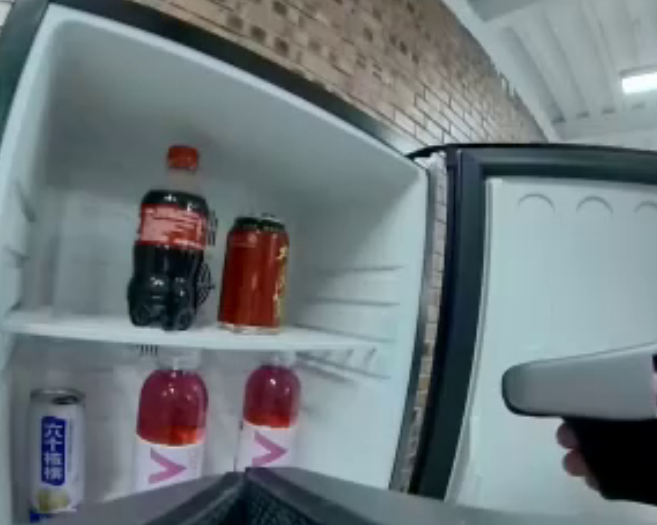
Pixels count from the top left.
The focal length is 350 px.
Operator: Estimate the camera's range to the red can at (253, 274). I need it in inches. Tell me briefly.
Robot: About 12.9 inches.
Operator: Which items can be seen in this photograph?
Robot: An open refrigerator holding bottles and cans, a brick wall, a ceiling light, and parts of a gripping device are visible.
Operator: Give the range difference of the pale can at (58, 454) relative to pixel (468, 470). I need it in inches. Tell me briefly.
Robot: Roughly -4.4 inches.
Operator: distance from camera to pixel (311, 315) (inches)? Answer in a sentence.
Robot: That's 18.5 inches.
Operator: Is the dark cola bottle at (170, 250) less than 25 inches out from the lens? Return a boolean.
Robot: true
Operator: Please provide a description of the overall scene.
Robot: A small refrigerator with a white interior stands open in front of a brick-patterned wall, with its door swung to the right. Beverages in bottles and cans are arranged on two levels inside. Parts of a gripping device appear in the foreground, and a lit ceiling fixture is visible at the upper right.
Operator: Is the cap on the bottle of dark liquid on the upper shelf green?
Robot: No, the cap is red.
